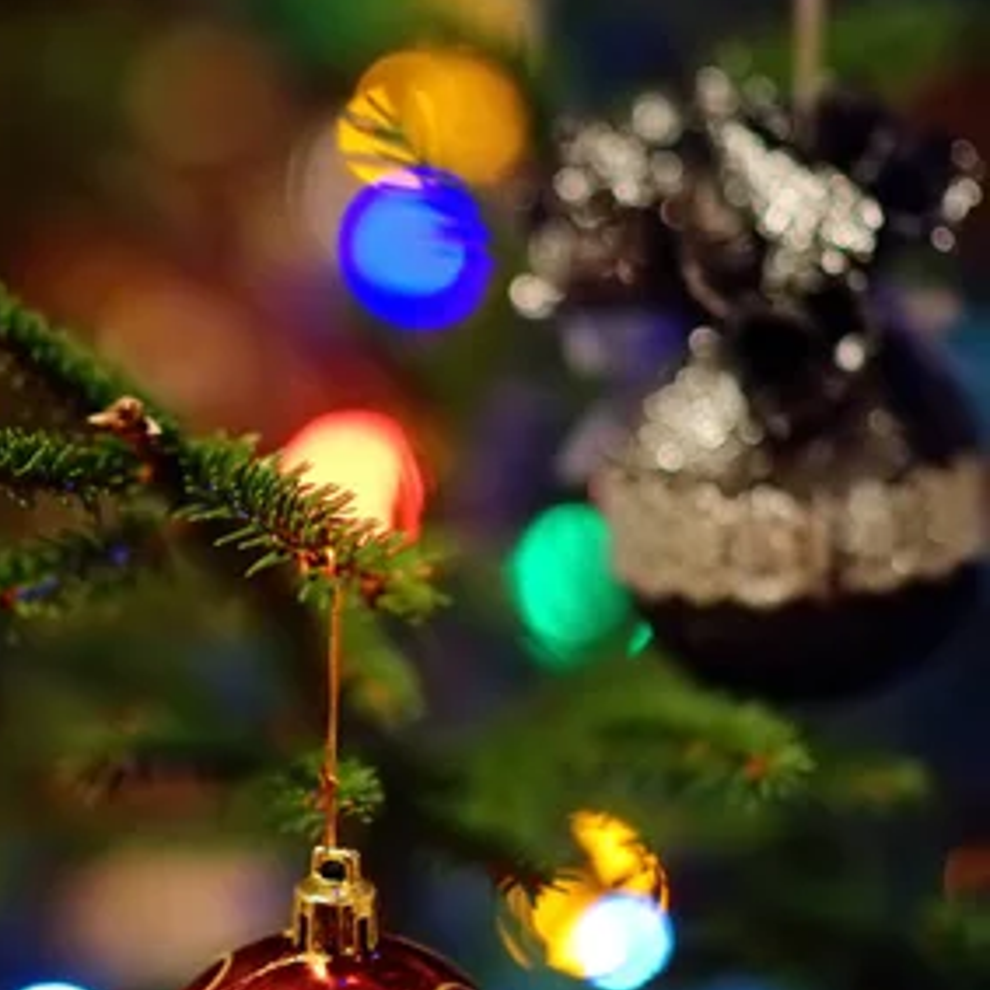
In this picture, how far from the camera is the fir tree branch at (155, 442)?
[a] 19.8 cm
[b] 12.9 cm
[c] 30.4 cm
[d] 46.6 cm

d

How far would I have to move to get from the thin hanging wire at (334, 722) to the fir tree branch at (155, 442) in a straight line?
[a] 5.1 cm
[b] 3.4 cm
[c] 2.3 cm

a

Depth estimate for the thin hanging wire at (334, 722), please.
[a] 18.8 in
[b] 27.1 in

a

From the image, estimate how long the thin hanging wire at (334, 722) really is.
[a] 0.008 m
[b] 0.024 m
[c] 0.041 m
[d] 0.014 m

c

